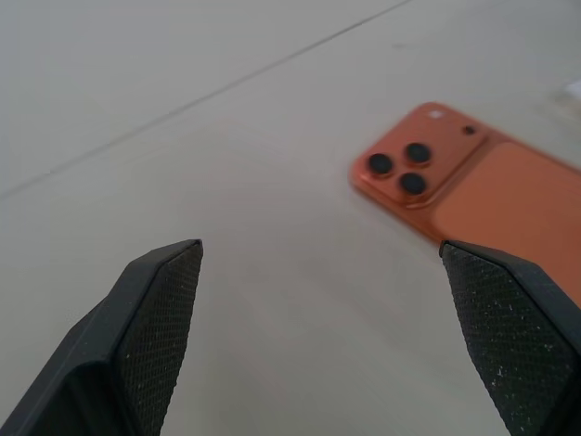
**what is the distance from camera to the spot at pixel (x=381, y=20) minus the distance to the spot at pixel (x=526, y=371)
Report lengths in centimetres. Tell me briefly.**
By about 22 centimetres.

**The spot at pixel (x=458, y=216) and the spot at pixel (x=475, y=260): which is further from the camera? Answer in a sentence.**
The farther one is the spot at pixel (x=458, y=216).

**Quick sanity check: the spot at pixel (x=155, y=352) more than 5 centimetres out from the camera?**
Yes.

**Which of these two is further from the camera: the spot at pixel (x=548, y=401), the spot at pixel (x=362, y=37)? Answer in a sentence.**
It would be the spot at pixel (x=362, y=37).

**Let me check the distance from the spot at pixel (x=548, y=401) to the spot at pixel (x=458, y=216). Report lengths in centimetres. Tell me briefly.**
approx 12 centimetres

